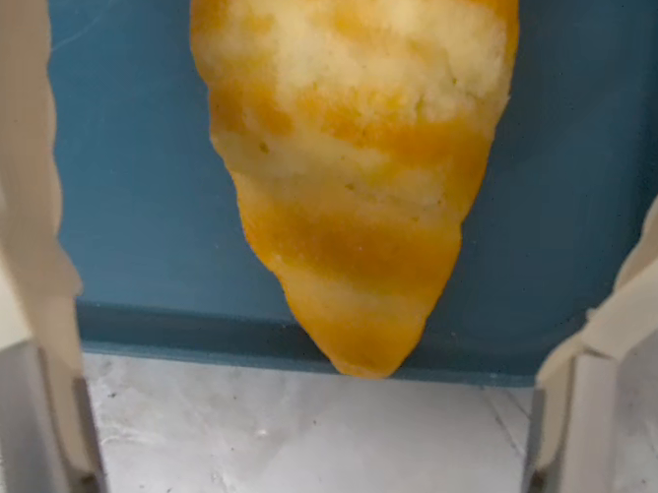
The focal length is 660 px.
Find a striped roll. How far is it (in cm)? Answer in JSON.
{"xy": [354, 51], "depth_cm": 12.0}
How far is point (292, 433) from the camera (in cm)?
17.4
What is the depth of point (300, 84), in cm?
12.3
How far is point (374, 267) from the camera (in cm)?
13.5
